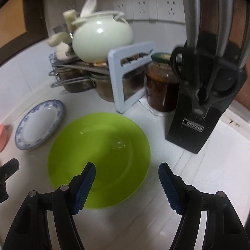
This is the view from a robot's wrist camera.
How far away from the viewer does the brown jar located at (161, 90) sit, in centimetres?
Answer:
Depth: 25.0 cm.
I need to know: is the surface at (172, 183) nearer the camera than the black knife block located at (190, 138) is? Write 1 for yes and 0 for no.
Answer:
1
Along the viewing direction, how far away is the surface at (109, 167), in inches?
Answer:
Approximately 8.2 in.
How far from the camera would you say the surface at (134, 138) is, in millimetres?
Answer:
About 235 mm.
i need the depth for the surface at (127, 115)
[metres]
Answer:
Approximately 0.301 m.
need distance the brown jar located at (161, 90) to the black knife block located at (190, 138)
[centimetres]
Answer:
It's about 12.2 cm.
